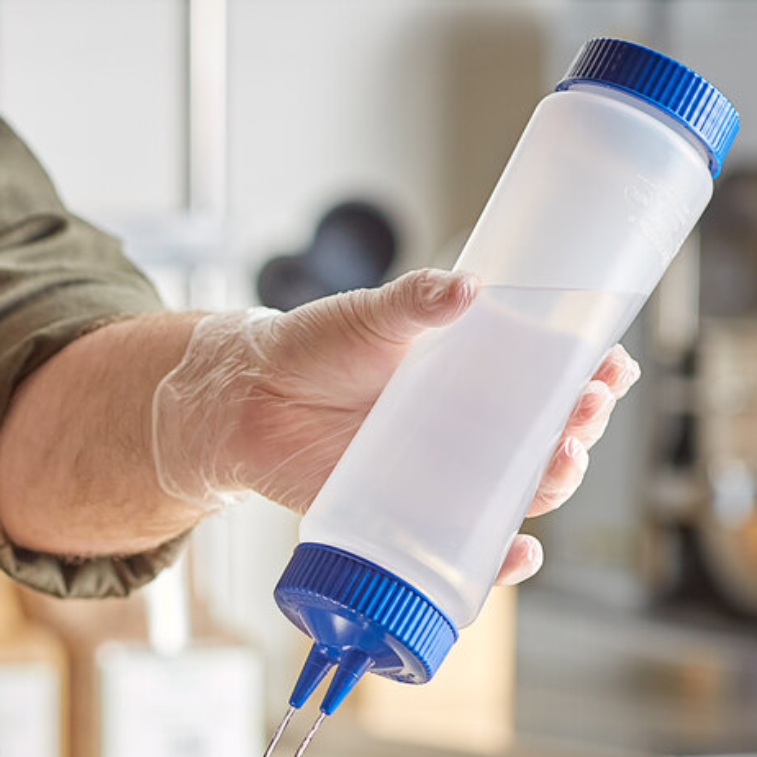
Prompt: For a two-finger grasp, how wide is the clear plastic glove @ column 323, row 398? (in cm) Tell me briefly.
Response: About 8.3 cm.

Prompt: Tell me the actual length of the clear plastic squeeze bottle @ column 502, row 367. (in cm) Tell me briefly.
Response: 25.1 cm end to end.

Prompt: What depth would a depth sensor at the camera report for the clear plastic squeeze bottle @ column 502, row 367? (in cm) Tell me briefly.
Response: 85.0 cm, roughly.

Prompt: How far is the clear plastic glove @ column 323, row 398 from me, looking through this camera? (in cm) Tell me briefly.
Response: Roughly 98.4 cm.

